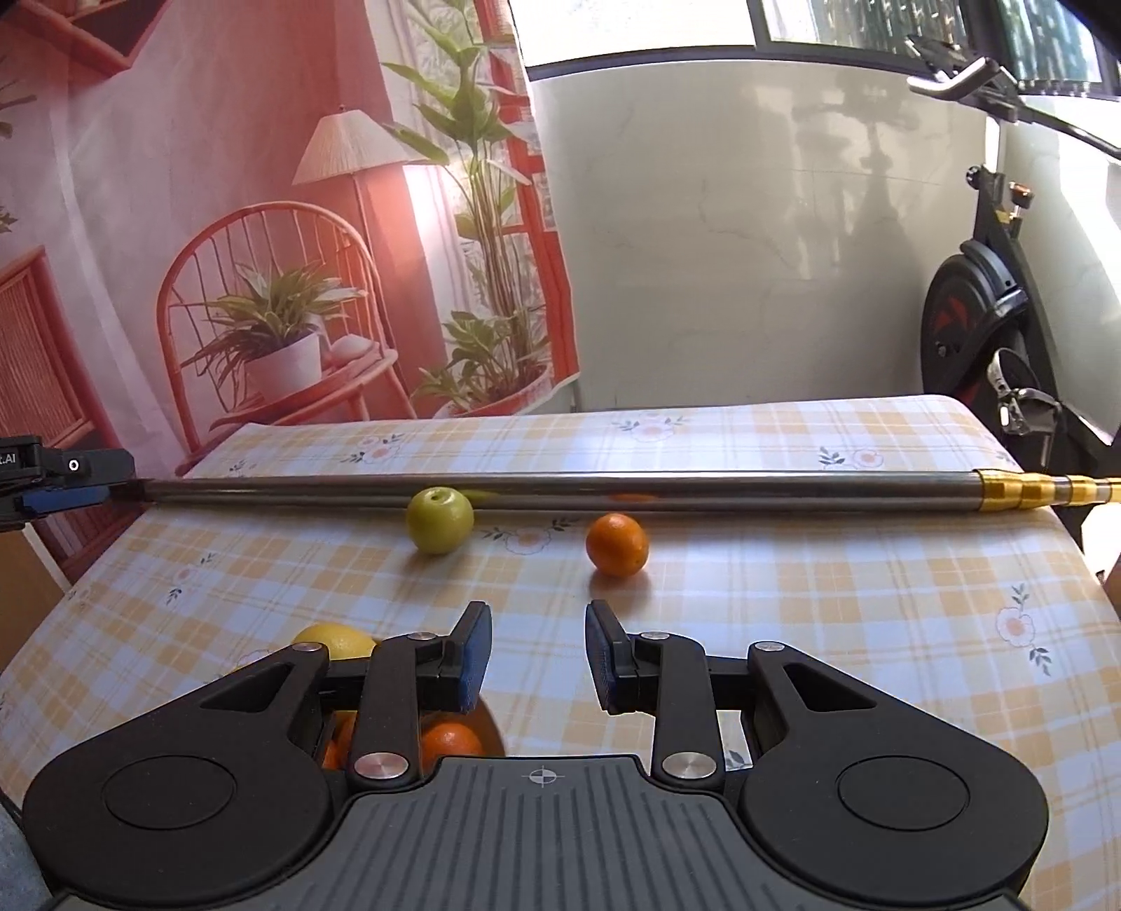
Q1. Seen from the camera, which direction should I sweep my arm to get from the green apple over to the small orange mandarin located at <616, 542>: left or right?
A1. Right.

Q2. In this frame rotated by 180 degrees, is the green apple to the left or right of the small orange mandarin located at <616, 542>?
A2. Right.

